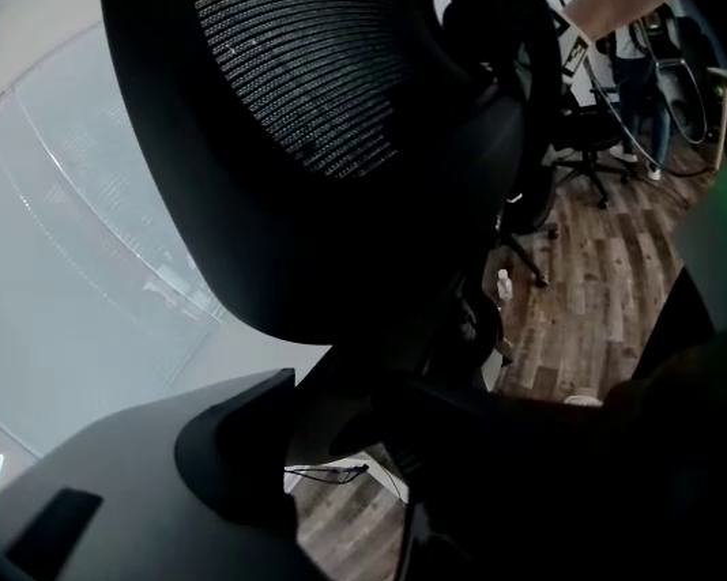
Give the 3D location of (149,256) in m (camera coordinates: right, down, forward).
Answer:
(-0.717, -0.105, 0.470)

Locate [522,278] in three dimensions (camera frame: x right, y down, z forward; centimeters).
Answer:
(91.0, -5.8, 104.4)

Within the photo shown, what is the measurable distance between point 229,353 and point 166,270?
1.312 feet

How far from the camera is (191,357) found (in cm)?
60.3

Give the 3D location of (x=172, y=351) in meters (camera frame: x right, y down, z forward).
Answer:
(-0.688, 0.240, 0.552)

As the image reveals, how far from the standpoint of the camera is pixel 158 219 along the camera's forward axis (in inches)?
18.63

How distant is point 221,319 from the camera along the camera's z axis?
67.5 centimetres

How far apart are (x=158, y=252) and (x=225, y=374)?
21.24 inches

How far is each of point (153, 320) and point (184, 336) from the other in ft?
0.42

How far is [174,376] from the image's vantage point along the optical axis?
55.9 centimetres

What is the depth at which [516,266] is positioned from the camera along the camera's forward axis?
1.09 m

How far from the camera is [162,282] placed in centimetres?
51.4

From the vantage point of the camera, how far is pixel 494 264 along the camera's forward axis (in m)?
1.17

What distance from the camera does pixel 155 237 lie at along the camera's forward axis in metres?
0.48

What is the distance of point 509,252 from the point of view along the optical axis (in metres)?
1.16

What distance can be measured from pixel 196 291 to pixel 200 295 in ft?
0.07
